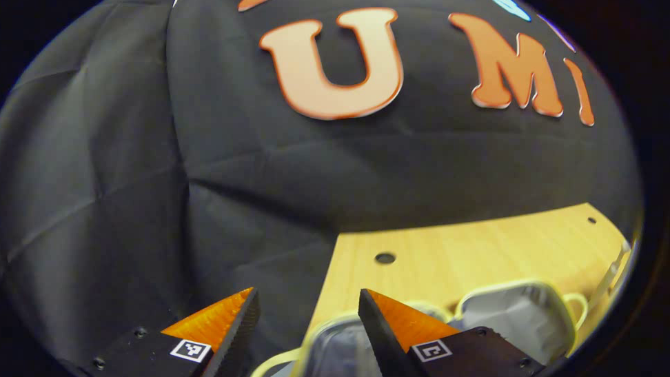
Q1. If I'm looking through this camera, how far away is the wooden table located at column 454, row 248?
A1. 56.9 centimeters

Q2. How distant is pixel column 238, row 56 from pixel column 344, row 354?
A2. 77.0 centimeters

